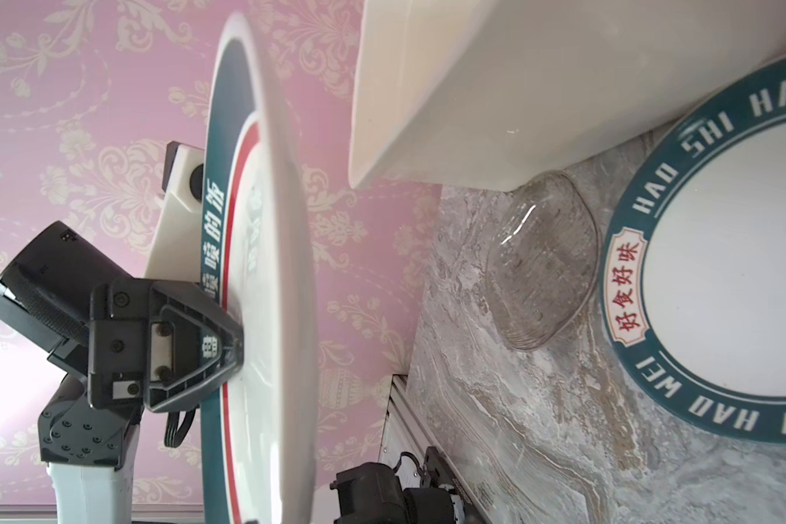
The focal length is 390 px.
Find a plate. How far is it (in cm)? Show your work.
Position in the image: (759, 297)
Edges: (759, 70), (759, 440)
Span in the image = 440 - 70 = 370 px
Physical span ≈ 17.9 cm
Depth = focal length * physical span / span in the image = 390 * 17.9 / 370 = 18.9 cm
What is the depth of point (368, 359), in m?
0.76
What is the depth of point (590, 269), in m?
0.32
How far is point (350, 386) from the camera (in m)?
0.77
